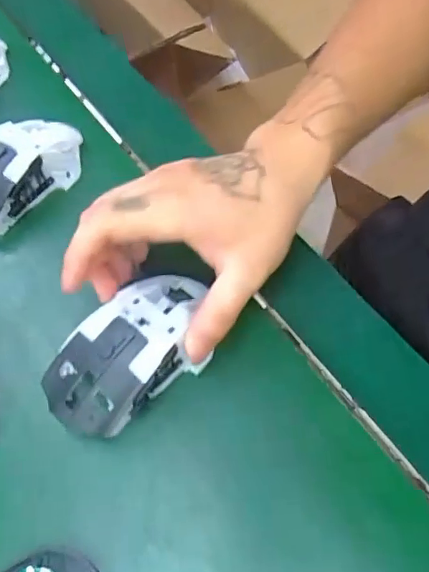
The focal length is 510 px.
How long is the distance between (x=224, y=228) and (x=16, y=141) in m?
0.18

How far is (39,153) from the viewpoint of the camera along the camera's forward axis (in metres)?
0.36

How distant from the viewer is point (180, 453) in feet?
0.92

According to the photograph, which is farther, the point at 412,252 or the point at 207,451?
the point at 412,252

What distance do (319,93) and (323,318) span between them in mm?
132

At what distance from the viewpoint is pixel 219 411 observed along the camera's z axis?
29.1cm

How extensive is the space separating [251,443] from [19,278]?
207 millimetres

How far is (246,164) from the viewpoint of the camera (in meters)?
0.29

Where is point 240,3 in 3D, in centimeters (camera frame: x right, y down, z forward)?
(7.1, -79.3, 152.8)

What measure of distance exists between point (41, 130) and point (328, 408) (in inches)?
10.97

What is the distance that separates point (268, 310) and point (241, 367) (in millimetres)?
43

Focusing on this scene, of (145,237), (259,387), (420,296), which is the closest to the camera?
(145,237)

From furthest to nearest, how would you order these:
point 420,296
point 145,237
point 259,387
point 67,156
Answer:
point 67,156 > point 420,296 > point 259,387 > point 145,237

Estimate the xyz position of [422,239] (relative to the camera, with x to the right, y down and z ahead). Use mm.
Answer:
(140, -30, 356)

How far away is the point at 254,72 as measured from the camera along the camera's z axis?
5.573ft

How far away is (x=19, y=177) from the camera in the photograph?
34.4cm

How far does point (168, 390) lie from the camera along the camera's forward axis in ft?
0.97

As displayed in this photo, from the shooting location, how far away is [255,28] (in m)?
1.59

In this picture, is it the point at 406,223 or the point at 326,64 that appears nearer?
the point at 326,64

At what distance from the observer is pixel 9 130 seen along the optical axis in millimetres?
369

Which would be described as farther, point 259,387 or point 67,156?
point 67,156

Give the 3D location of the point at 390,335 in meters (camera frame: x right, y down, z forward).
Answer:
(0.103, 0.030, 0.305)

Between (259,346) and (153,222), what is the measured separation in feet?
0.34
